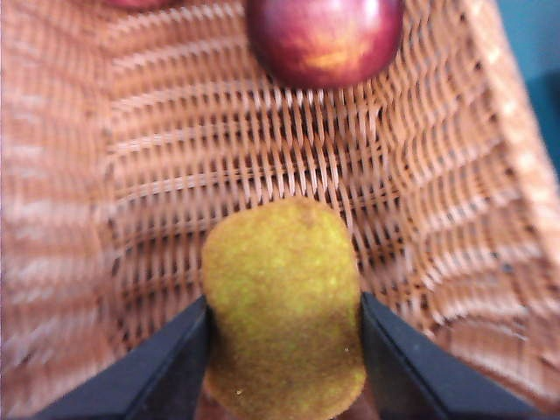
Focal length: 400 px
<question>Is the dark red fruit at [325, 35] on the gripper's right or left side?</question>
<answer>Right.</answer>
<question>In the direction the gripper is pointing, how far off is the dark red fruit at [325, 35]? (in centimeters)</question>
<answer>Approximately 6.0 centimeters.</answer>
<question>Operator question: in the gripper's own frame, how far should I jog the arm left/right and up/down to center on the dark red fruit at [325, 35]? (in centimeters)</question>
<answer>1.4 centimeters right, 8.0 centimeters up.</answer>
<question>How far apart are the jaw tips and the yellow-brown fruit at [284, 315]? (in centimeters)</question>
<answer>Approximately 1.9 centimeters.</answer>
